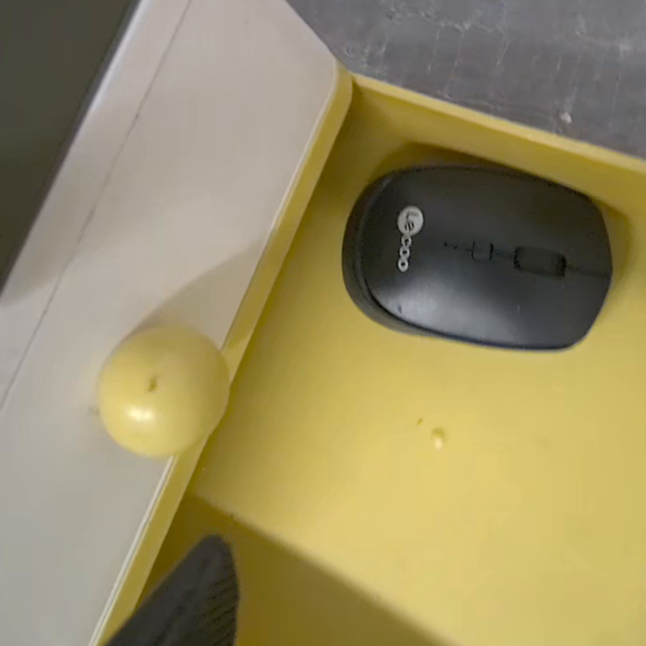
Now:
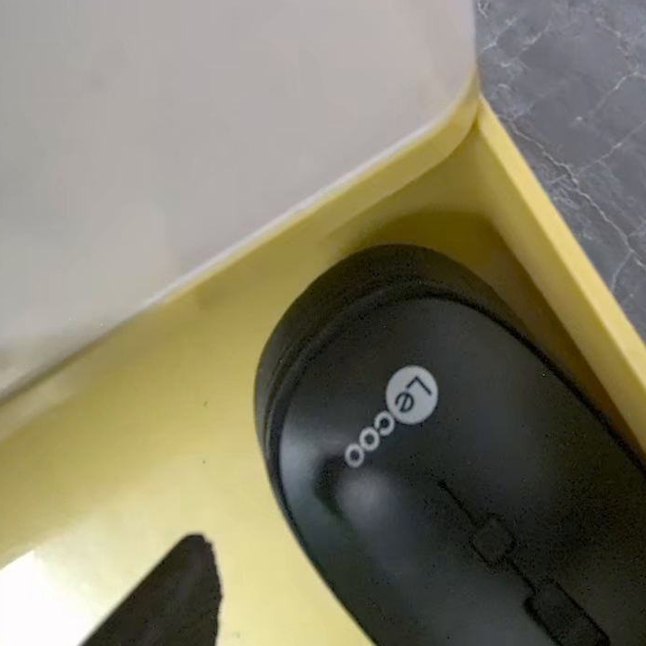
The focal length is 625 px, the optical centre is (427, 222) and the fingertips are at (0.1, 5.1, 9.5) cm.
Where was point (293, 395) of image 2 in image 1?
[365, 273]
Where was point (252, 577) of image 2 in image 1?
[412, 387]
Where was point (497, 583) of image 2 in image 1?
[499, 267]
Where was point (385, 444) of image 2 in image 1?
[412, 248]
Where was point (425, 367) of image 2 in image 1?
[409, 206]
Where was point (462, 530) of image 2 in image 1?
[467, 257]
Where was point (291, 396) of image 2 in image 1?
[365, 275]
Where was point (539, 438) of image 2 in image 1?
[482, 198]
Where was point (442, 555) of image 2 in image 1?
[469, 275]
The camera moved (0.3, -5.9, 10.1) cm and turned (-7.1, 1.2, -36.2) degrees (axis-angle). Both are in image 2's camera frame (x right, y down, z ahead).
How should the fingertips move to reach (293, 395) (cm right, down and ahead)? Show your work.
Same point in image 1: (365, 273)
Lens distortion: small
Corrected for the turn = (365, 273) rotated by (7.1, -1.2, 36.2) degrees = (358, 150)
Disparity in y = 150 - 395 = -245 px
Pixels from centre = 150 - 222 = -72 px
Depth = (focal length * move down - pixels from centre * move ahead) / disparity = (625 * (-5.9) - (-72) * 10.1) / (-245) = (-3687.5 - (-727.2)) / (-245) = -2960.3 / (-245) = 12.1 cm
Right of the camera ≈ -2.6 cm
Down from the camera ≈ 3.1 cm
From the fingertips = (right, down, depth) - fingertips = (-2.6, 3.1, 12.1) - (0.1, 5.1, 9.5) = (-2.7, -2.0, 2.6) cm
Between the fingers? no
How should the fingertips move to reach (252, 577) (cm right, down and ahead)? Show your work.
Same point in image 1: (412, 387)
Lens distortion: small
Corrected for the turn = (412, 387) rotated by (7.1, -1.2, 36.2) degrees = (331, 268)
Disparity in y = 268 - 577 = -309 px
Pixels from centre = 268 - 222 = 46 px
Depth = (focal length * move down - pixels from centre * move ahead) / disparity = (625 * (-5.9) - 46 * 10.1) / (-309) = (-3687.5 - 464.6) / (-309) = -4152.1 / (-309) = 13.4 cm
Right of the camera ≈ -3.8 cm
Down from the camera ≈ 7.1 cm
From the fingertips = (right, down, depth) - fingertips = (-3.8, 7.1, 13.4) - (0.1, 5.1, 9.5) = (-3.9, 2.0, 3.9) cm
Between the fingers? no
